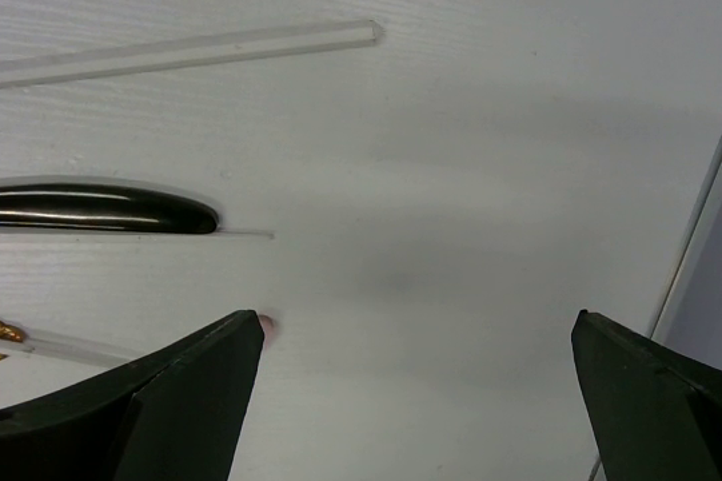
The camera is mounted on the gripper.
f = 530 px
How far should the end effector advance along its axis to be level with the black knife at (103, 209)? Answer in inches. Still 2.2 inches.
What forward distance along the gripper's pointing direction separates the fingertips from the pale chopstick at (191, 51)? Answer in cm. 8.8 centimeters or so.
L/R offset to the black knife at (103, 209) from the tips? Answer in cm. It comes to 11.7 centimeters left.
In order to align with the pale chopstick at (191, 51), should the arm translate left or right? Easy: left.
